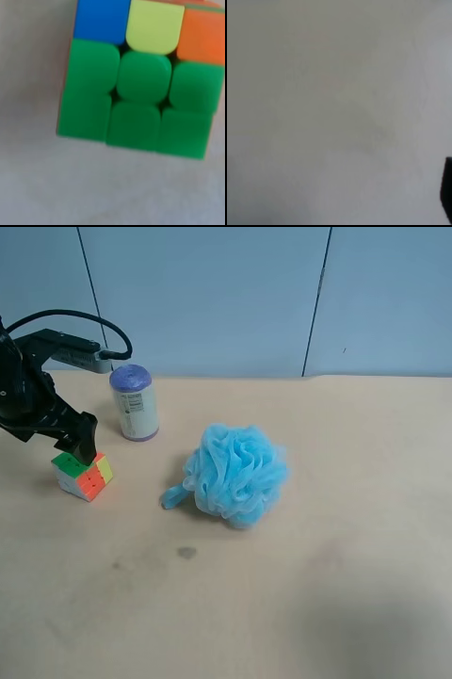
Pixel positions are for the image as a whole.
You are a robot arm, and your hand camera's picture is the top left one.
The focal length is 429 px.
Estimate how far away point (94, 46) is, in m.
0.14
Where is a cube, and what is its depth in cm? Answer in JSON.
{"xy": [144, 76], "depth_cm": 13.8}
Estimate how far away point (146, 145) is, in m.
0.14
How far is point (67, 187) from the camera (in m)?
0.22
